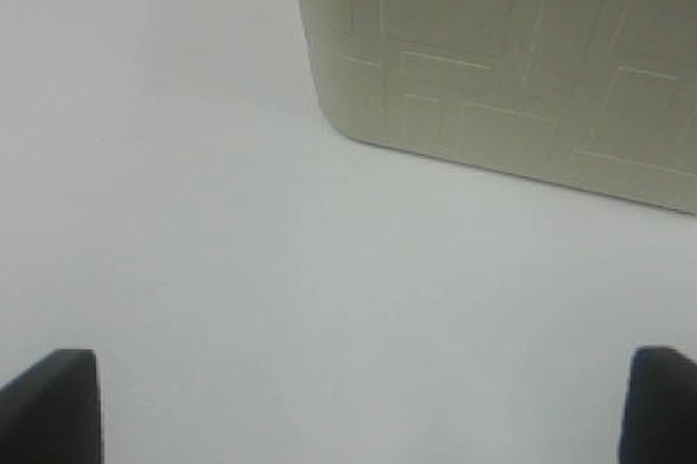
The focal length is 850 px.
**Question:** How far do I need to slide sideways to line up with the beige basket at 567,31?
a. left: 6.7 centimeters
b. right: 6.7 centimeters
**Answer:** b

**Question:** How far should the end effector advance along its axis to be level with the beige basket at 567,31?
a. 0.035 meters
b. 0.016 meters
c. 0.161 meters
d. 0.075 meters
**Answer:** c

